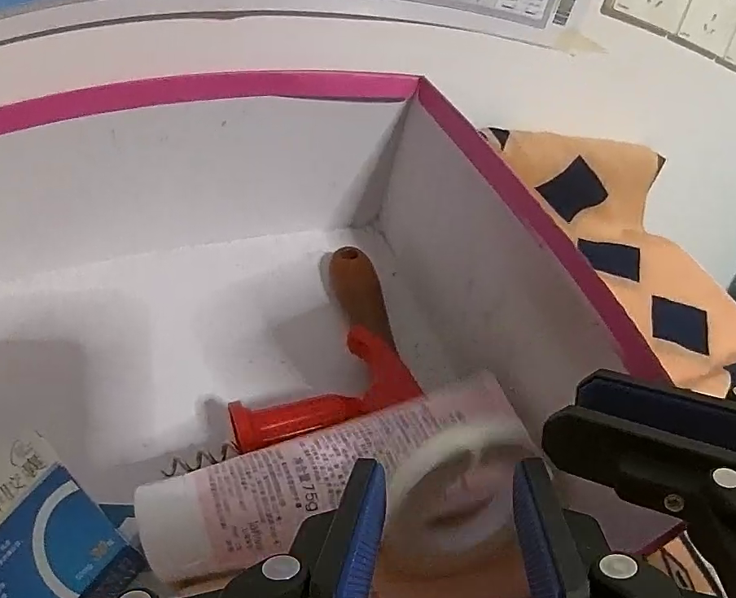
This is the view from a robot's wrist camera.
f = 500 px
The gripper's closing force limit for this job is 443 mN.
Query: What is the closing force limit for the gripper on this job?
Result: 443 mN
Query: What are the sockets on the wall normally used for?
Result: Plugging in electrical devices
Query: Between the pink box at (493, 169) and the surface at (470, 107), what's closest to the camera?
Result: For the pink box at (493, 169) versus the surface at (470, 107), closer to the camera is the pink box at (493, 169).
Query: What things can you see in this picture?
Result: A pink-edged box, a tube, a red tool, a blue carton, patterned cloth, gripper jaws
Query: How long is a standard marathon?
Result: About 42.2 kilometres
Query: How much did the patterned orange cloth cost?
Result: I can't tell the cloth's price from a photo.
